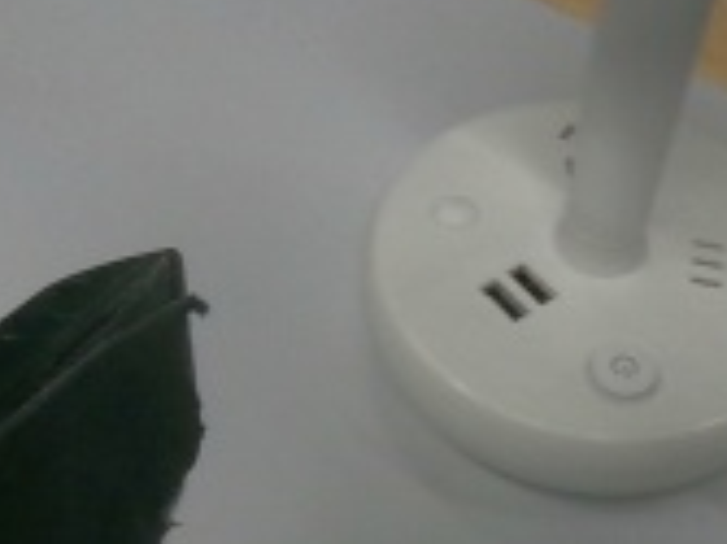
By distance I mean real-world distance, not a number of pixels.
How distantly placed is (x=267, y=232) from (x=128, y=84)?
84mm

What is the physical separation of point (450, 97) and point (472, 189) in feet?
0.260

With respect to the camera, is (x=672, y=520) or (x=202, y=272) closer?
(x=672, y=520)

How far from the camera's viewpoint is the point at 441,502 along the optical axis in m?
0.225

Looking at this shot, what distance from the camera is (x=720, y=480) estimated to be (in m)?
0.223

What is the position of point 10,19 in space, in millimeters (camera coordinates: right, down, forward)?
(-121, -88, 351)

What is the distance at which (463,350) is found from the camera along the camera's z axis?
0.216m

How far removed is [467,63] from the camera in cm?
33.2

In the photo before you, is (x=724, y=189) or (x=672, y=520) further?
(x=724, y=189)

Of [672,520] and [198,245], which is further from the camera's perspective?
[198,245]

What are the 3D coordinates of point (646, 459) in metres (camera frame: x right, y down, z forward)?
(0.062, 0.041, 0.203)

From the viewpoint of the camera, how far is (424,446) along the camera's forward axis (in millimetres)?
235

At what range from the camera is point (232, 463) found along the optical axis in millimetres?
235

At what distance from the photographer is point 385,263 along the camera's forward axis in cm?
23.4

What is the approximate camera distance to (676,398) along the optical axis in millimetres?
205

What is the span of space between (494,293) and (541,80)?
0.126 metres

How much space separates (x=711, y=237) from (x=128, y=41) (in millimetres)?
213
